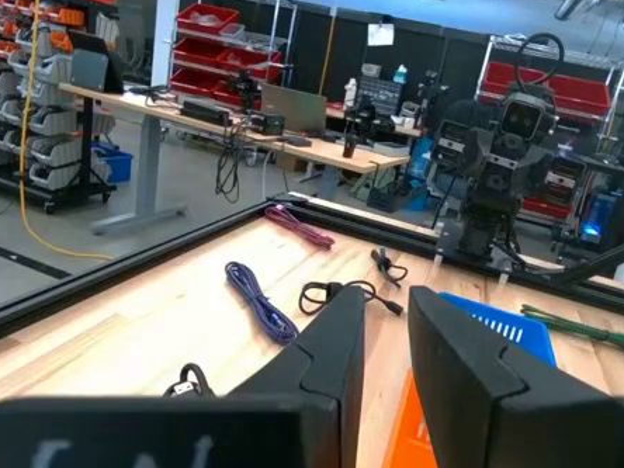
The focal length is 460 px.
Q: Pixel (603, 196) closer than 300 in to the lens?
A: Yes.
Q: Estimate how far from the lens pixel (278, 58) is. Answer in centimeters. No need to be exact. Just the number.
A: 523
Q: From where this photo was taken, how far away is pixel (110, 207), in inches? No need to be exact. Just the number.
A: 126
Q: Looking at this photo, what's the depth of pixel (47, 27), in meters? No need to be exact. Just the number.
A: 2.55
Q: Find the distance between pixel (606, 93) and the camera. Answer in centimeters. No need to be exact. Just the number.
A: 408
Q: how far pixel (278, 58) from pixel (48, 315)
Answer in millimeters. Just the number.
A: 5237
